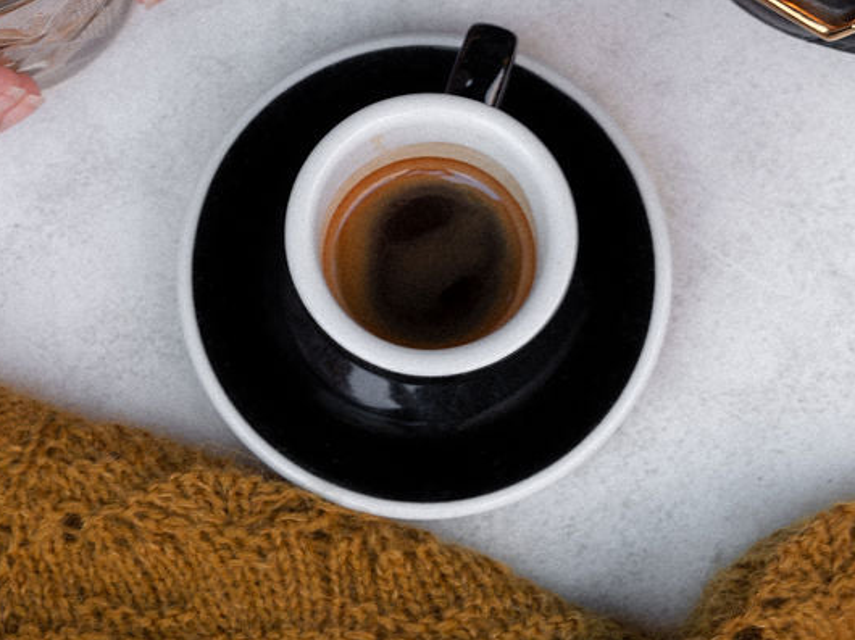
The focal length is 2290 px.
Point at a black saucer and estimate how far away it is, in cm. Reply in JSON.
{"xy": [362, 424], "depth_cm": 53.0}
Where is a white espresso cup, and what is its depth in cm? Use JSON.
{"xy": [433, 226], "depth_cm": 54.5}
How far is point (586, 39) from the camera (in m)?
0.563
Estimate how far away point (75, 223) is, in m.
0.562
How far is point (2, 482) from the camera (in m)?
0.532
